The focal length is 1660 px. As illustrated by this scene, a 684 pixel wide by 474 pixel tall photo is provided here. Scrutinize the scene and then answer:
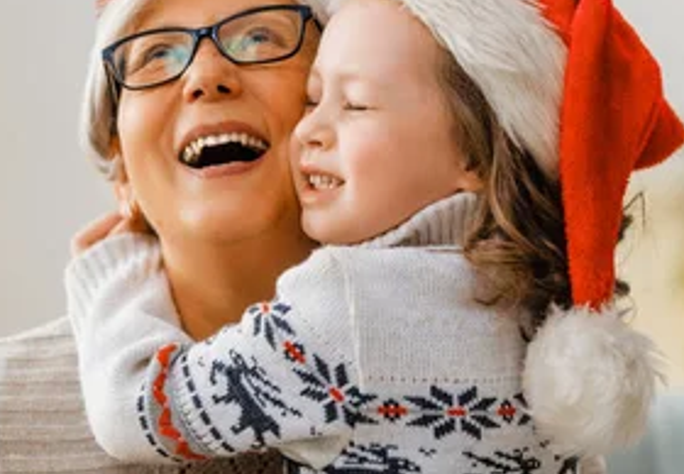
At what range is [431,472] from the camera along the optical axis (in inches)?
51.9

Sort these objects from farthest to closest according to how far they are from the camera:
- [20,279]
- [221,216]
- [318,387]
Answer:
1. [20,279]
2. [221,216]
3. [318,387]

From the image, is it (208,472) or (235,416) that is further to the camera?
(208,472)

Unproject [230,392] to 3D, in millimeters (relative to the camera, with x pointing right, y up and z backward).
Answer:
(-89, -124, -1326)

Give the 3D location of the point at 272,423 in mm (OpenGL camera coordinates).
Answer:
(-55, -147, -1308)

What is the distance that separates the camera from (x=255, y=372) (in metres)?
1.32

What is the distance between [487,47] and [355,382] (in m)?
0.31

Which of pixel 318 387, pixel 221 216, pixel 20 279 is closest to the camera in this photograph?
pixel 318 387

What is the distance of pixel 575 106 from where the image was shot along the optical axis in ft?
4.51

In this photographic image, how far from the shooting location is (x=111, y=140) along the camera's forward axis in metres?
1.75

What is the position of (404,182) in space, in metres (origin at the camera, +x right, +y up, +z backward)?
(0.05, 0.05, -1.42)

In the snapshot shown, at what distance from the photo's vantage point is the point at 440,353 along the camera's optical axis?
4.37 feet

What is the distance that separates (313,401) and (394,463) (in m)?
0.08

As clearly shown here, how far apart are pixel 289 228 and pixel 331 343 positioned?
1.11ft

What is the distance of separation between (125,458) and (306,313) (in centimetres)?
21

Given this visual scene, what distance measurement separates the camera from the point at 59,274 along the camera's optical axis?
459 cm

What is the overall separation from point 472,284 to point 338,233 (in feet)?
0.49

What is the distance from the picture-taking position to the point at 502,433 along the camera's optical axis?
135cm

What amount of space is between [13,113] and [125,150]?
3107 millimetres

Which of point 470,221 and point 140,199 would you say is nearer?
point 470,221

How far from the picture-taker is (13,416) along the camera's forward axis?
160 centimetres

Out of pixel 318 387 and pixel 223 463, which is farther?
pixel 223 463

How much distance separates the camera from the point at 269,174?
1.59m
